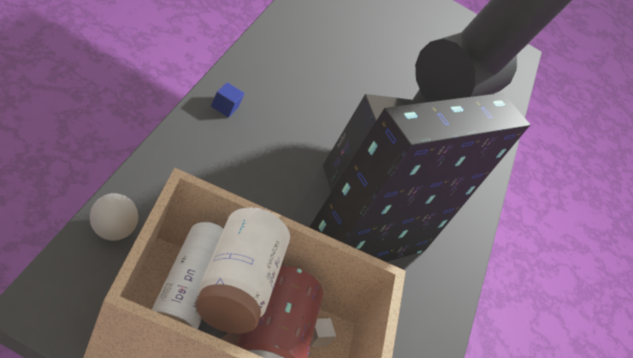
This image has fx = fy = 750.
Prompt: Which is further off, the jar seen at 242,271 or the block seen at 227,99?
Response: The block

Prompt: Which is further off, the ball seen at 114,216 or point 405,284?
Response: Point 405,284

Prompt: Which is further off, point 140,70 or point 628,231?
Response: Point 628,231

Prompt: Which is further off, point 254,337 or point 439,77?
Response: Point 439,77

Prompt: Which is further off, point 205,348 or point 211,199?
Response: Point 211,199

Prompt: I'd like to know the distance between point 211,199 and point 140,70. A rough figure will do. Spell it out.
Response: One hundred thirty-three centimetres

